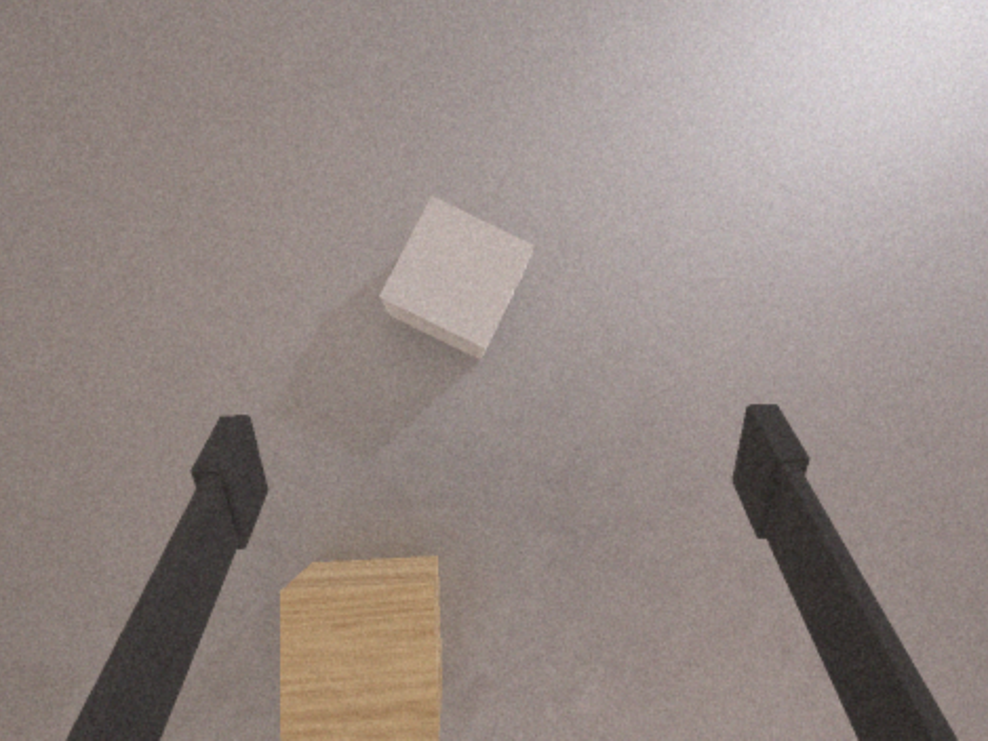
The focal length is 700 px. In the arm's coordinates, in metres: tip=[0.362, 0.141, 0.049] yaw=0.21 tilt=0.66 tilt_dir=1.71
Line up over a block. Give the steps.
Block: pixel (456, 276)
Spot straight below the gripper: (487, 443)
Gap right in the picture ≈ -0.009 m
Gap up in the picture ≈ 0.046 m
Picture right, in the arm's axes = (cos(yaw), sin(yaw)) = (cos(0.21), sin(0.21)) = (0.978, 0.208)
Picture up, in the arm's axes = (-sin(yaw), cos(yaw)) = (-0.208, 0.978)
Move = gap right × picture right + gap up × picture up = -0.009 × (0.978, 0.208) + 0.046 × (-0.208, 0.978) = (-0.018, 0.043) m
New position = tip + move = (0.362, 0.141) + (-0.018, 0.043) = (0.344, 0.184) m
Distance to move = √((-0.018)² + 0.043²) = 0.047 m
Lined up before moving (within 0.02 m)? 0.047 ≥ 0.02, so no
